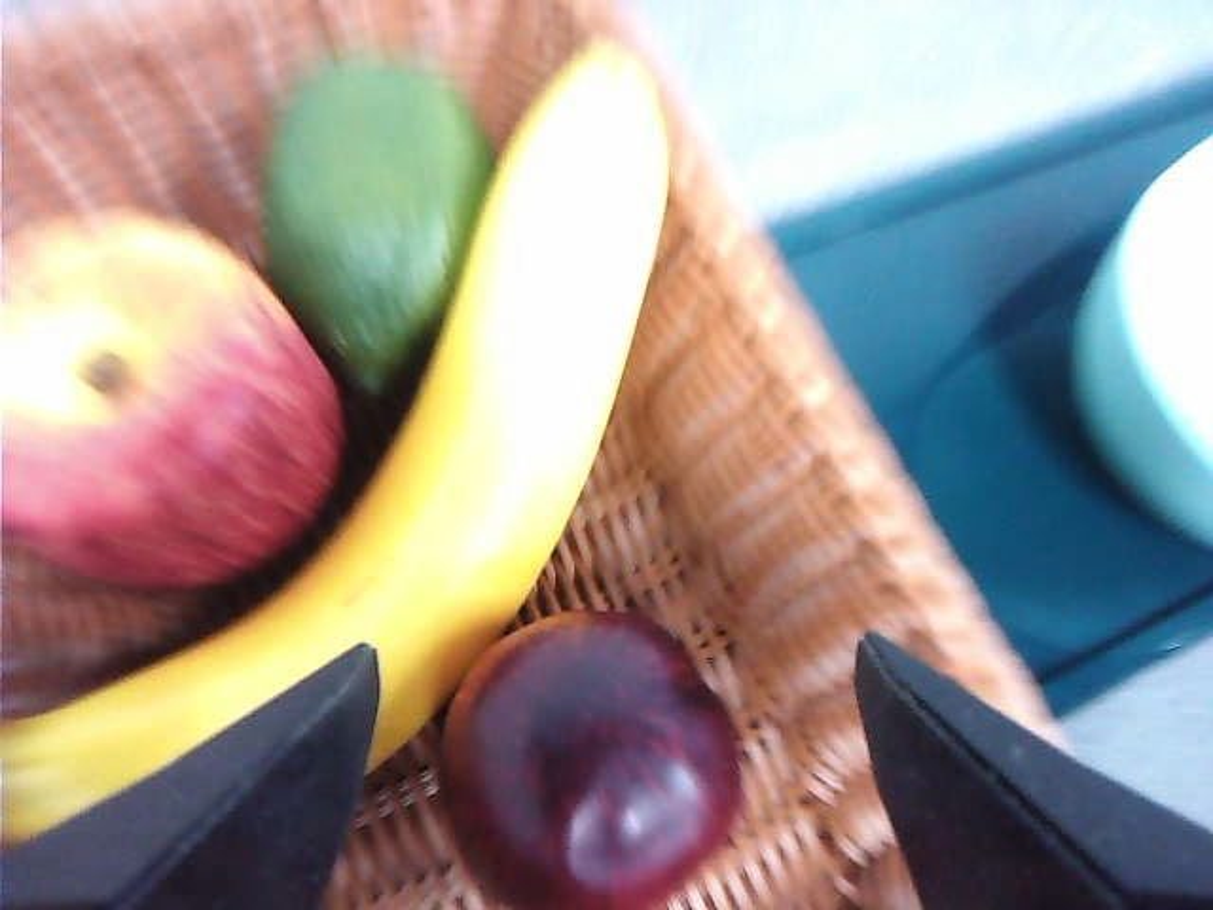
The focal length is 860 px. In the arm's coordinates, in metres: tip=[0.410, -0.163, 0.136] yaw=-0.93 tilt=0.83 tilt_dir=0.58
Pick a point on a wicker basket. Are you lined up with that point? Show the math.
Wicker basket: at (759, 493)
Spot straight below the gripper: (614, 712)
Gap right in the image ≈ 0.035 m
Gap up in the image ≈ 0.056 m
Image right, in the arm's axes = (cos(yaw), sin(yaw)) = (cos(-0.93), sin(-0.93)) = (0.598, -0.802)
Image up, in the arm's axes = (-sin(yaw), cos(yaw)) = (0.802, 0.598)
Move = gap right × image right + gap up × image up = 0.035 × (0.598, -0.802) + 0.056 × (0.802, 0.598) = (0.066, 0.005) m
New position = tip + move = (0.410, -0.163) + (0.066, 0.005) = (0.476, -0.158) m
Length of the move = √(0.066² + 0.005²) = 0.066 m
Lined up (within 0.02 m)? 0.066 ≥ 0.02, so no
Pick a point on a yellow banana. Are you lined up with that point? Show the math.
Yellow banana: at (493, 436)
Spot straight below the gripper: (614, 712)
Gap right in the image ≈ -0.026 m
Gap up in the image ≈ 0.059 m
Image right, in the arm's axes = (cos(yaw), sin(yaw)) = (cos(-0.93), sin(-0.93)) = (0.598, -0.802)
Image up, in the arm's axes = (-sin(yaw), cos(yaw)) = (0.802, 0.598)
Move = gap right × image right + gap up × image up = -0.026 × (0.598, -0.802) + 0.059 × (0.802, 0.598) = (0.032, 0.056) m
New position = tip + move = (0.410, -0.163) + (0.032, 0.056) = (0.442, -0.107) m
Length of the move = √(0.032² + 0.056²) = 0.064 m
Lined up (within 0.02 m)? 0.064 ≥ 0.02, so no
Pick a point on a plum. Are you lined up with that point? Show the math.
Plum: at (590, 759)
Spot straight below the gripper: (614, 712)
Gap right in the image ≈ -0.005 m
Gap up in the image ≈ -0.008 m
Image right, in the arm's axes = (cos(yaw), sin(yaw)) = (cos(-0.93), sin(-0.93)) = (0.598, -0.802)
Image up, in the arm's axes = (-sin(yaw), cos(yaw)) = (0.802, 0.598)
Move = gap right × image right + gap up × image up = -0.005 × (0.598, -0.802) + (-0.008) × (0.802, 0.598) = (-0.009, -0.001) m
New position = tip + move = (0.410, -0.163) + (-0.009, -0.001) = (0.401, -0.164) m
Length of the move = √((-0.009)² + (-0.001)²) = 0.009 m
Lined up (within 0.02 m)? 0.009 < 0.02, so yes
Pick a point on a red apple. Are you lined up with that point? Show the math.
Red apple: at (163, 400)
Spot straight below the gripper: (614, 712)
Gap right in the image ≈ -0.086 m
Gap up in the image ≈ 0.055 m
Image right, in the arm's axes = (cos(yaw), sin(yaw)) = (cos(-0.93), sin(-0.93)) = (0.598, -0.802)
Image up, in the arm's axes = (-sin(yaw), cos(yaw)) = (0.802, 0.598)
Move = gap right × image right + gap up × image up = -0.086 × (0.598, -0.802) + 0.055 × (0.802, 0.598) = (-0.007, 0.102) m
New position = tip + move = (0.410, -0.163) + (-0.007, 0.102) = (0.403, -0.061) m
Length of the move = √((-0.007)² + 0.102²) = 0.102 m
Lined up (within 0.02 m)? 0.102 ≥ 0.02, so no
